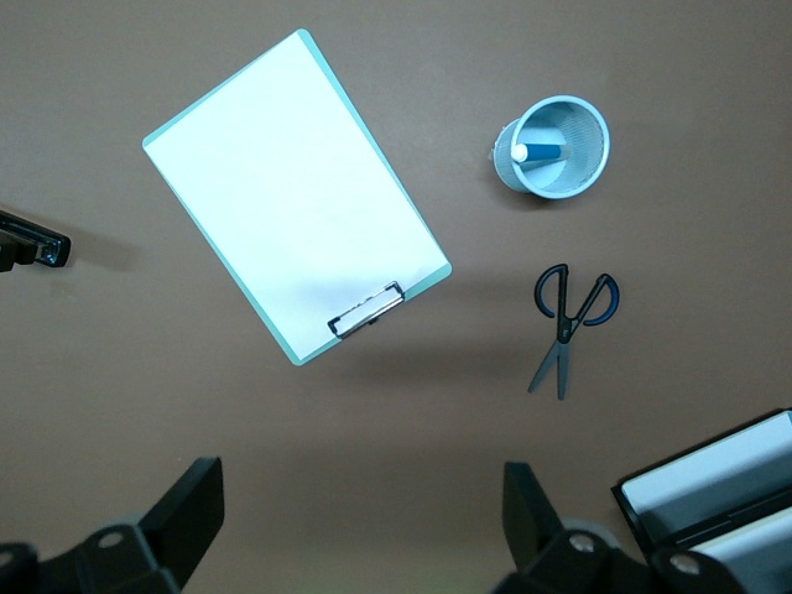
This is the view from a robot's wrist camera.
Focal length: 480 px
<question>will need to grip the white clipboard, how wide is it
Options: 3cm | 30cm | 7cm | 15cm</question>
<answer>30cm</answer>
